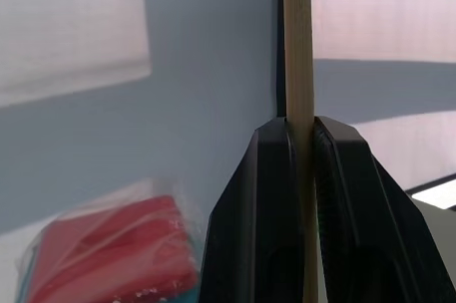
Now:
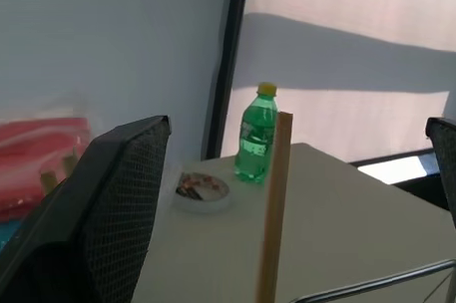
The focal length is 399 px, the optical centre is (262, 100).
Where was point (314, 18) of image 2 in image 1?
[358, 54]
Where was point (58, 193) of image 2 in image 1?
on the gripper
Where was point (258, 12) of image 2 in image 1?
hidden
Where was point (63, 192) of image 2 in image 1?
on the gripper
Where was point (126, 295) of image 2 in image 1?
on the gripper
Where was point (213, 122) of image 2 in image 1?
hidden
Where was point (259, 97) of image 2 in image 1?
hidden
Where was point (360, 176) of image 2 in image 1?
[431, 210]
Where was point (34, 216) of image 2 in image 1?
on the gripper
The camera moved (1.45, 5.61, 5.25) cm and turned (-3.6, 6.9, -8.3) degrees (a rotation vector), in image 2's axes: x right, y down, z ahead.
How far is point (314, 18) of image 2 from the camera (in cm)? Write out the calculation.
Same point in image 1: (358, 54)
Lens distortion: small
With the camera's turn undone = (358, 54) rotated by (3.6, -6.9, 8.3) degrees = (316, 41)
Disparity in y = 41 − 18 = 23 px
Pixels from centre = 41 − 100 = -59 px
Depth = (focal length × move down − pixels from centre × move ahead) / disparity = (399 × 5.61 − (-59) × 5.25) / 23 = (2238.39 − (-309.75)) / 23 = 2548.14 / 23 = 110.8 cm
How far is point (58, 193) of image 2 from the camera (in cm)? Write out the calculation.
Same point in image 1: it moves with the camera, so can't triangulate
Estimated depth ≈ 6.3 cm
